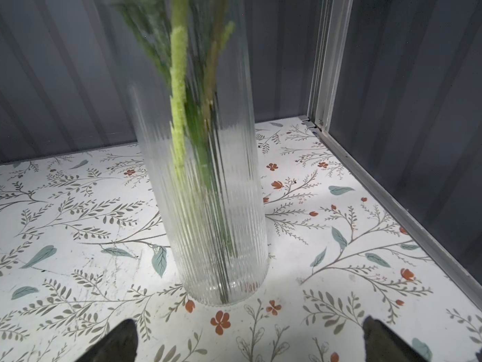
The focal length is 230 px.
Q: I need to point straight at the stems at (180, 142). How much left/right, how much up/down? Report lengths in cm. Reply in plain English.
A: I'd say 3.6 centimeters to the left and 5.8 centimeters up.
Q: How far is the stems at (180, 142) beyond where the jaws currently end, along the gripper axis? Report lengths in cm. Reply in plain English.
A: 6.0 centimeters forward.
